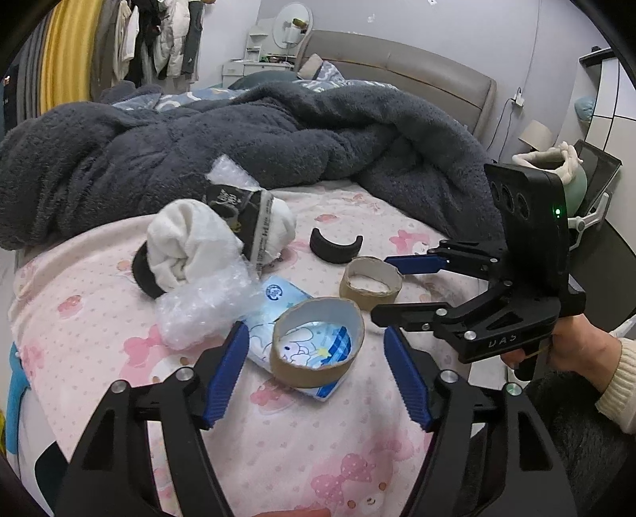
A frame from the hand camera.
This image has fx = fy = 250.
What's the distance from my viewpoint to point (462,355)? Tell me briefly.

I'd estimate 10.8 centimetres.

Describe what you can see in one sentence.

A bed with a pink patterned sheet and a bunched-up dark grey fleece blanket holds two tape rolls, a blue cartoon packet, a black curved piece and a white bundle with clear plastic wrap, while a person's hand holds a black gripper with blue finger pads on the right.

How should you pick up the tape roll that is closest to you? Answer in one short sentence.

Grip it gently by its outer sides or its rim so the ring isn't crushed.

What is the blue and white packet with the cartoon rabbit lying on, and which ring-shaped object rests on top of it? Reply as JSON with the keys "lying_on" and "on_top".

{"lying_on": "pink patterned bed sheet", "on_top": "brown tape roll"}

